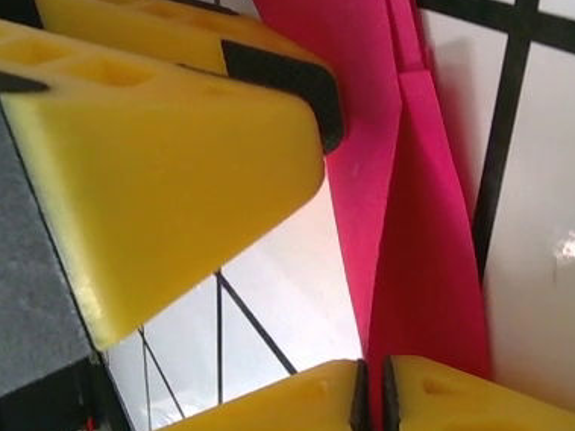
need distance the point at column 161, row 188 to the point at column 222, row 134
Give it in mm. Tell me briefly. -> Somewhere around 11 millimeters.
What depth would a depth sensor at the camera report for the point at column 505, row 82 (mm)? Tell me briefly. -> About 76 millimeters from the camera.
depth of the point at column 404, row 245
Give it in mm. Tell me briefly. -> Close to 97 millimeters.
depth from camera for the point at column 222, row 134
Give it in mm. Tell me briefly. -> 81 millimeters from the camera.
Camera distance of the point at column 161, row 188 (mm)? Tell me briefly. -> Its depth is about 79 millimeters.
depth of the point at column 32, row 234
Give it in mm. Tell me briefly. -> Looks like 77 millimeters.
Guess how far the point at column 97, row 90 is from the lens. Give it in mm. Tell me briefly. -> Roughly 76 millimeters from the viewpoint.
